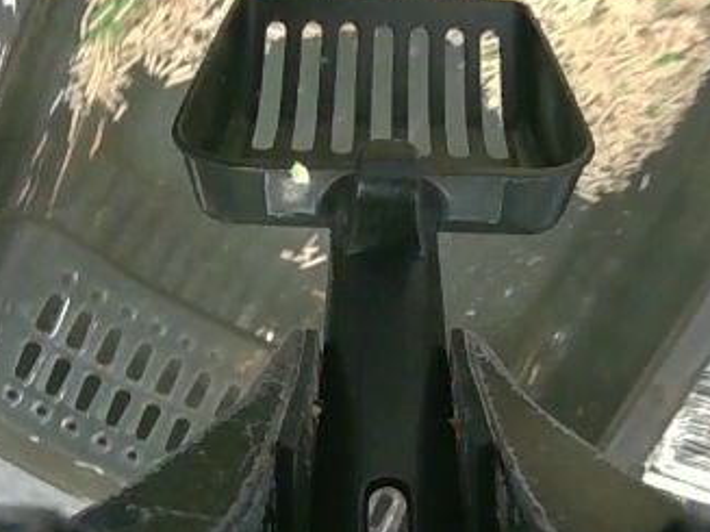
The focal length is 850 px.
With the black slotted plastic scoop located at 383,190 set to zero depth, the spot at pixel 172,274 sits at 6in.
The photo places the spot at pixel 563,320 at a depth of 13in.
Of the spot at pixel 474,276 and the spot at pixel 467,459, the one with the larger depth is the spot at pixel 474,276.
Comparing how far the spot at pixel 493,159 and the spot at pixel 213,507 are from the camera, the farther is the spot at pixel 493,159.
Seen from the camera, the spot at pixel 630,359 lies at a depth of 11in.
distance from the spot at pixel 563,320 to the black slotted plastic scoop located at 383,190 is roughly 8in
